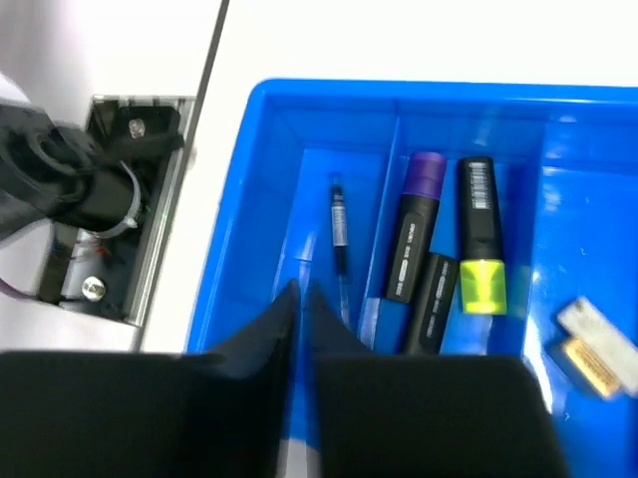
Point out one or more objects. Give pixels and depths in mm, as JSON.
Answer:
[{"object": "yellow-ended marker", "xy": [480, 254], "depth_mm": 246}, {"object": "tray", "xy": [249, 199], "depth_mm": 243}, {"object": "thin dark pen", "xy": [340, 239], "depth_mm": 286}, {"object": "purple-ended marker", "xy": [414, 234], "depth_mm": 261}]

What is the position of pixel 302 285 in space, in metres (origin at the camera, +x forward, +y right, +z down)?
(0.293, -0.013, 0.030)

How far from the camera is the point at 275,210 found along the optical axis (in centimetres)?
28.2

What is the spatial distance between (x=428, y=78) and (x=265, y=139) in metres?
0.145

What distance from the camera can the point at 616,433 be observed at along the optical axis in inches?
8.79

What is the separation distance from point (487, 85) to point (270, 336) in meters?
0.183

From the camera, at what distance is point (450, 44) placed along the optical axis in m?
0.305

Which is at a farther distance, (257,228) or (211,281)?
(257,228)

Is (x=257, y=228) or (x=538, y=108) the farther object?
(x=257, y=228)

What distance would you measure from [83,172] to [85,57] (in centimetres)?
23.5

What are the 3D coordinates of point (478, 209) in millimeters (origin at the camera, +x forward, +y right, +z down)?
(252, 103, -23)

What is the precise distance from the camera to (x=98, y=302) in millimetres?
337

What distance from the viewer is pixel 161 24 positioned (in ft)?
1.291

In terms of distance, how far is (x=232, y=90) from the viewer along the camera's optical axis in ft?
1.151

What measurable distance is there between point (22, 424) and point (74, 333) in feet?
1.213

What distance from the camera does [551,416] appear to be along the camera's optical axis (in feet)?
0.763

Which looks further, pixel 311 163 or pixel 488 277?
pixel 311 163

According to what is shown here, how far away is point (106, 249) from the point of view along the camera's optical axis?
34.6 cm
